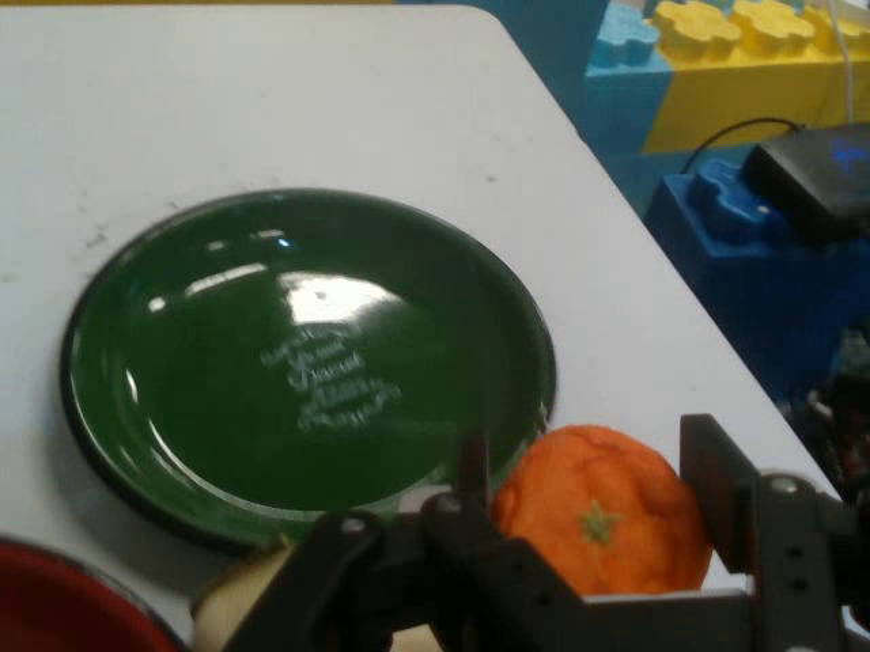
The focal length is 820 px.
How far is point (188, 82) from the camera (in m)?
0.56
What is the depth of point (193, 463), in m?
0.37
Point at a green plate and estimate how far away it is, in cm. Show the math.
Position in the image: (282, 359)
Edge pixels: (66, 410), (535, 307)
Span in the image = √((535 − 66)² + (410 − 307)²) = 480 px
Physical span ≈ 22.9 cm
Depth = focal length × physical span / span in the image = 820 × 22.9 / 480 = 39.1 cm
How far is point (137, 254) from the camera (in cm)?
41.0
